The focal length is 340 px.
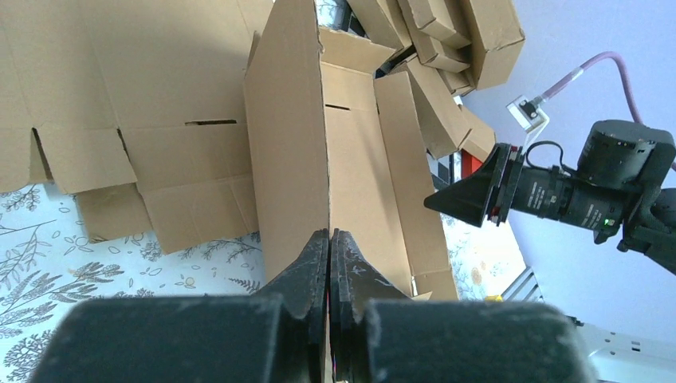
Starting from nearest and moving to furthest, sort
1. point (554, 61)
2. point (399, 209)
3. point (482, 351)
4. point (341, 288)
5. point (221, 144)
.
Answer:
point (482, 351) → point (341, 288) → point (221, 144) → point (399, 209) → point (554, 61)

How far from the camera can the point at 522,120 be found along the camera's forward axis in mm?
400

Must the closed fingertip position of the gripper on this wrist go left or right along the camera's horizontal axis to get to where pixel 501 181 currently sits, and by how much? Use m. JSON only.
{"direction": "right", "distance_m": 0.189}

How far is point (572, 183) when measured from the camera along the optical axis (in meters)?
0.38

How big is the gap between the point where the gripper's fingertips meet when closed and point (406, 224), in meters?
0.35

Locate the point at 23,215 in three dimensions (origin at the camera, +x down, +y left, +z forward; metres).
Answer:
(0.015, 0.244, 0.262)

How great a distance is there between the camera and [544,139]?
2.473ft

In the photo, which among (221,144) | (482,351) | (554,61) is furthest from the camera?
(554,61)

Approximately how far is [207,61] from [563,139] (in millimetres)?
716

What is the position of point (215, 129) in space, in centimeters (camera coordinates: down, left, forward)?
(-6.9, 13.1, 36.1)

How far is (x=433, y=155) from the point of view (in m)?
0.63

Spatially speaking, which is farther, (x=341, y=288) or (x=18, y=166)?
(x=18, y=166)

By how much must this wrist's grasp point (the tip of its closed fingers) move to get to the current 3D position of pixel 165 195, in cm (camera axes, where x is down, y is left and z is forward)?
(-1.9, 15.9, 16.7)

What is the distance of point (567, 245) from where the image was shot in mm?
769

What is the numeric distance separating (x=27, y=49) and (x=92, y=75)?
0.147ft

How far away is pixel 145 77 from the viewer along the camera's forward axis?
338mm

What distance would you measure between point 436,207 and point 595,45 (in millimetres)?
529

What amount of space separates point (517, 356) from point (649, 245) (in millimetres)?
432

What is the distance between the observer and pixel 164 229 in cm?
31.3

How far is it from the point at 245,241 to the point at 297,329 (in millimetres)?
345

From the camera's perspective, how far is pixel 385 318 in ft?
0.10

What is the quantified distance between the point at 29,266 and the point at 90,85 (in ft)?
0.52

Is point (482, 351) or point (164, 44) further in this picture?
point (164, 44)

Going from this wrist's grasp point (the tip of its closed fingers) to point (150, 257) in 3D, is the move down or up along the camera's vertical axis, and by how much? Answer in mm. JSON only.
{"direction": "down", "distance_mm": 38}

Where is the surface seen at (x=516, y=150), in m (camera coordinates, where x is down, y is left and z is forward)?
(-0.051, -0.202, 0.389)

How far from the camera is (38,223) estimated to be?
0.875 feet

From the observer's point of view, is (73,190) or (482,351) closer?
(482,351)
